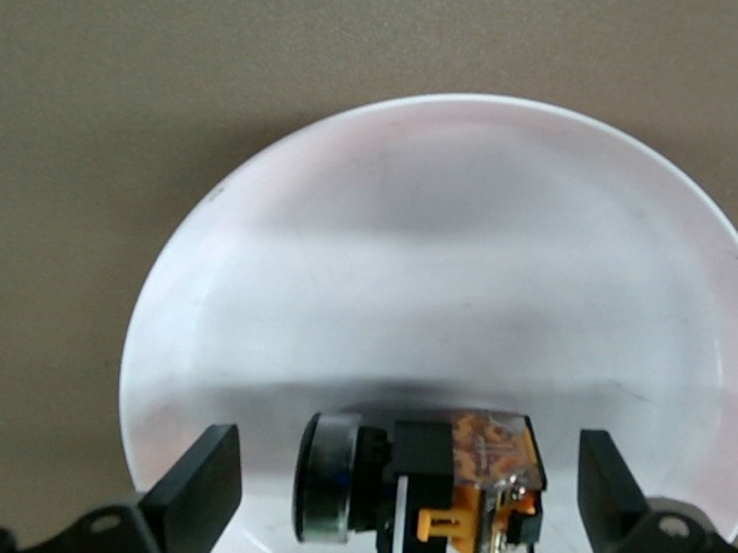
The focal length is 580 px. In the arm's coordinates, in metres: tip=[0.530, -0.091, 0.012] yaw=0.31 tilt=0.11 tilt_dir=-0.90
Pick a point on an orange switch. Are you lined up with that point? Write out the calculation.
Orange switch: at (449, 485)
Spot straight below the gripper: (414, 443)
Error right in the picture ~ 0.010 m
Error up in the picture ~ -0.002 m
Picture right, in the arm's axes = (cos(yaw), sin(yaw)) = (cos(0.31), sin(0.31)) = (0.952, 0.305)
Picture up, in the arm's axes = (-sin(yaw), cos(yaw)) = (-0.305, 0.952)
Move = error right * picture right + error up * picture up = 0.010 * (0.952, 0.305) + (-0.002) * (-0.305, 0.952) = (0.010, 0.001) m
Target = tip + move = (0.530, -0.091) + (0.010, 0.001) = (0.540, -0.090) m
Length of the move = sqrt(0.010**2 + 0.001**2) = 0.010 m
Lined up (within 0.02 m)? 0.010 < 0.02, so yes
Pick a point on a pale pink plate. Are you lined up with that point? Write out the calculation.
Pale pink plate: at (449, 245)
Spot straight below the gripper: (414, 443)
Error right in the picture ~ 0.011 m
Error up in the picture ~ 0.054 m
Picture right, in the arm's axes = (cos(yaw), sin(yaw)) = (cos(0.31), sin(0.31)) = (0.952, 0.305)
Picture up, in the arm's axes = (-sin(yaw), cos(yaw)) = (-0.305, 0.952)
Move = error right * picture right + error up * picture up = 0.011 * (0.952, 0.305) + 0.054 * (-0.305, 0.952) = (-0.006, 0.055) m
Target = tip + move = (0.530, -0.091) + (-0.006, 0.055) = (0.524, -0.036) m
Length of the move = sqrt((-0.006)**2 + 0.055**2) = 0.055 m
Lined up (within 0.02 m)? 0.055 >= 0.02, so no
